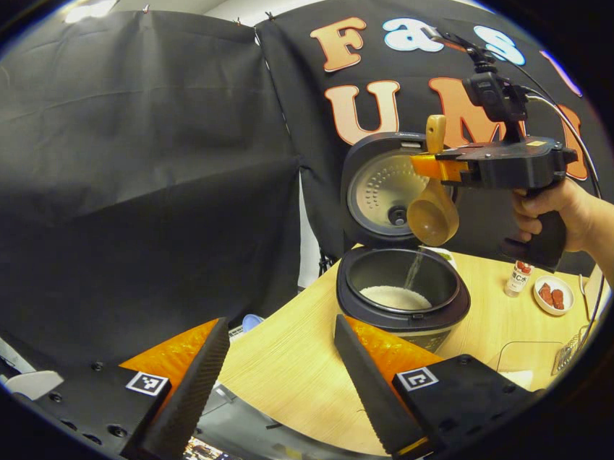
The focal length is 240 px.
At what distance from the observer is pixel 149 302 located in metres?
0.585

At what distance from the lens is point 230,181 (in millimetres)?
774

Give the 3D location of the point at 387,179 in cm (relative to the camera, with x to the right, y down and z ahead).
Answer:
(14.7, -10.1, 38.7)

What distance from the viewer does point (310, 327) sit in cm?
45.1

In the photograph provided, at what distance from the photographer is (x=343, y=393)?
0.283 metres

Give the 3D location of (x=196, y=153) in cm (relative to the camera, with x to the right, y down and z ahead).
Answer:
(-35.4, -28.6, 65.2)

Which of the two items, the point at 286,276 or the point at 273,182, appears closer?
the point at 273,182

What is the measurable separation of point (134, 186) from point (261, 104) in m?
0.728

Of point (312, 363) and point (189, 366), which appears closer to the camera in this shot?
point (189, 366)

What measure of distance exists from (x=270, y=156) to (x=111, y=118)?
26.93 inches

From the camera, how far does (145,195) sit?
0.519 metres

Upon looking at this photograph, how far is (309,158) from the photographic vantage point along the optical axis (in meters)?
1.109

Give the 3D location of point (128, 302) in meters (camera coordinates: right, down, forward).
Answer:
(-0.539, 0.261, 0.522)

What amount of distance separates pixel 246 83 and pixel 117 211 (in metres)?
0.836

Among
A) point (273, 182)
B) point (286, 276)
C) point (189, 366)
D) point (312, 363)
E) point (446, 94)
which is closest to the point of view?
point (189, 366)

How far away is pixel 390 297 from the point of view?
17.23 inches

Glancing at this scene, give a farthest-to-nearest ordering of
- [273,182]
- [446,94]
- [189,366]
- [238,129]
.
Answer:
[273,182] > [238,129] > [446,94] > [189,366]

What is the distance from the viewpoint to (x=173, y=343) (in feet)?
0.302

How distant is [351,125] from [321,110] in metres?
0.212

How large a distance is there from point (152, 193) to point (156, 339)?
580 mm

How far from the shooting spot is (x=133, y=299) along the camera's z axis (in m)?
0.537

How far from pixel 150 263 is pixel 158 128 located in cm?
47.8
